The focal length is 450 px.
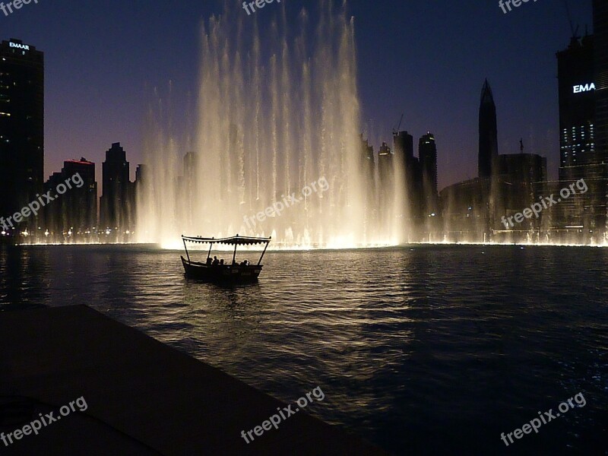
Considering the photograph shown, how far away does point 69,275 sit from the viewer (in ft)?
135

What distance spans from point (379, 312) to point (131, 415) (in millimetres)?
14909

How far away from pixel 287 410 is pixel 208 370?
2.28 metres

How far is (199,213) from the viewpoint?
6162 cm

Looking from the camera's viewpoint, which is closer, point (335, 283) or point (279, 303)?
point (279, 303)

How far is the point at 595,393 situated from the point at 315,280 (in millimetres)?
21756

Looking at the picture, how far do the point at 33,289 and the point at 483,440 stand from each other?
31.5 meters

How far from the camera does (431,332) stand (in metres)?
15.9

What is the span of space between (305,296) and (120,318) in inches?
370

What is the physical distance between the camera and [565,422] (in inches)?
340

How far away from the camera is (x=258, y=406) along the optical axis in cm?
619

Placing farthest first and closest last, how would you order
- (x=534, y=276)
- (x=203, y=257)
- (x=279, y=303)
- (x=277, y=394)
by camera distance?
(x=203, y=257) → (x=534, y=276) → (x=279, y=303) → (x=277, y=394)

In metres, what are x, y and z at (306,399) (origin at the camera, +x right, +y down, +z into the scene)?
(0.06, 3.59, 9.41)

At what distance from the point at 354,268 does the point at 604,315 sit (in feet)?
71.6

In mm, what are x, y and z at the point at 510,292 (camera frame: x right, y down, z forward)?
(12442, 3872, 27125)

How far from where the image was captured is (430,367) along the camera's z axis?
465 inches

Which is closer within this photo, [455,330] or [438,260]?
[455,330]

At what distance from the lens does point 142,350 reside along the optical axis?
9000 millimetres

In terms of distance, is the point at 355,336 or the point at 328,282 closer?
the point at 355,336

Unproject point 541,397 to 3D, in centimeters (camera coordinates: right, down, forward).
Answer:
(516, 369, 978)

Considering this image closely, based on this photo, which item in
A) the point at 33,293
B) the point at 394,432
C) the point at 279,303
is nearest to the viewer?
the point at 394,432

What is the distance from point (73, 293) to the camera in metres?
28.3

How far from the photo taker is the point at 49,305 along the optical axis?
23.8 m
